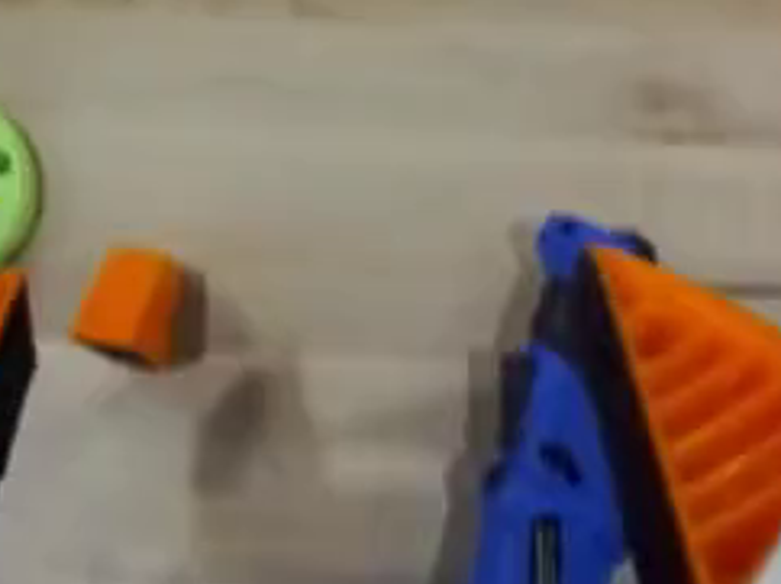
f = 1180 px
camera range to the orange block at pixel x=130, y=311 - 15 inches
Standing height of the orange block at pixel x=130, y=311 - 4 inches
